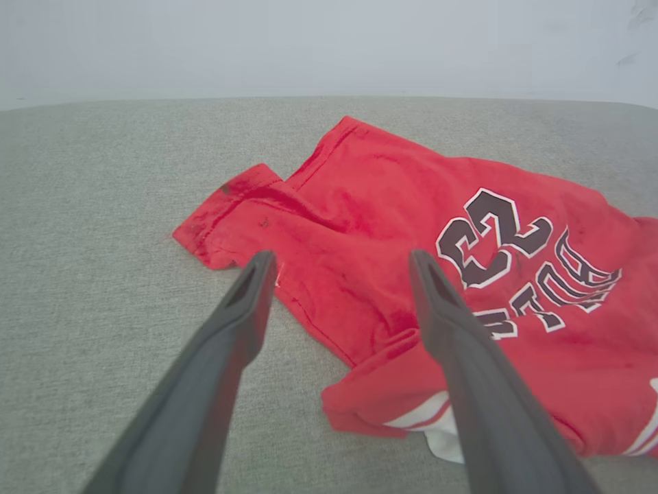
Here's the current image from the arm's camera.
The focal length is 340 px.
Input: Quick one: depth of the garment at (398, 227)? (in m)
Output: 0.245 m
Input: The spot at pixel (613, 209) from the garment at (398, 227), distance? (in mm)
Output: 198 mm
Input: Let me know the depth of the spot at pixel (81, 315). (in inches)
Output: 8.5 in
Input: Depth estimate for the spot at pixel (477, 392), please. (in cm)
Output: 6.2 cm
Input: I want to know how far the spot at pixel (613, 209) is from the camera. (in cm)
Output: 26.8 cm
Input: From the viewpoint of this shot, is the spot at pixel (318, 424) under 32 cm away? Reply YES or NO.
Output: YES
